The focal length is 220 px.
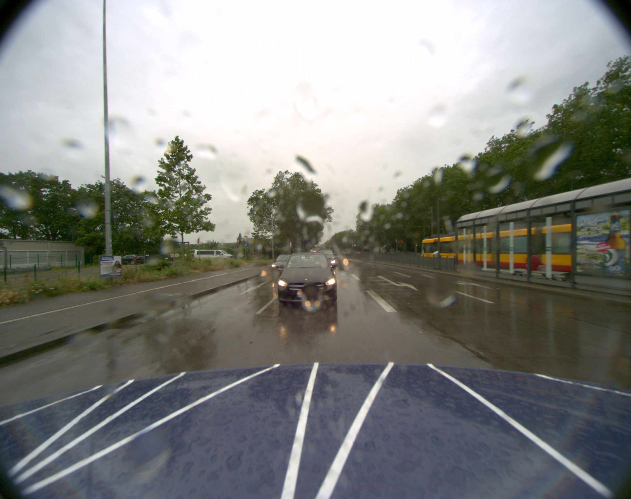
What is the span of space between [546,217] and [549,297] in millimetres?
2751

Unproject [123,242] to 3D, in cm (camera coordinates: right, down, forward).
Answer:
(-3367, -160, 3853)

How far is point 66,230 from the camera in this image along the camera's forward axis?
128 ft

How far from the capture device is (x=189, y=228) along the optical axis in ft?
48.1

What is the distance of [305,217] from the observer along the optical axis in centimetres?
4130

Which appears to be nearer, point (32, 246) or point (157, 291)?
point (157, 291)

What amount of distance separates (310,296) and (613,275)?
8167 mm

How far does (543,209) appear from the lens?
7.82 meters

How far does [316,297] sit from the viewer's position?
6.37 meters

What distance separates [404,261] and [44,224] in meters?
64.3

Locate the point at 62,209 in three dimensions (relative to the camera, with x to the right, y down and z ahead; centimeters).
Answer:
(-4525, -755, 3949)

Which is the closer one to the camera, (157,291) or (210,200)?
(157,291)

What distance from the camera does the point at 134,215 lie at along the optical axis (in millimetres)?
41805

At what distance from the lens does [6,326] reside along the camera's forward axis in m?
4.94

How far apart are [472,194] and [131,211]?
192 ft

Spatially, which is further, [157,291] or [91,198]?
[91,198]

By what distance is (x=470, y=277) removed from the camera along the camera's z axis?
11256 mm

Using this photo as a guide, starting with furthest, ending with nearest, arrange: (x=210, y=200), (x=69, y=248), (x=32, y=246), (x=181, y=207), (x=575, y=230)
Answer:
(x=69, y=248), (x=32, y=246), (x=210, y=200), (x=181, y=207), (x=575, y=230)

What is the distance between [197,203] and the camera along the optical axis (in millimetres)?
14348

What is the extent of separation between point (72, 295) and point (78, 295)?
0.49 ft

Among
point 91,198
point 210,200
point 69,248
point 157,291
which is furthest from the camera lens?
point 91,198

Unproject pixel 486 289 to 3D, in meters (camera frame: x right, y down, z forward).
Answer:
(7.87, 1.73, 10.27)

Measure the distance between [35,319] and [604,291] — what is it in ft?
48.8
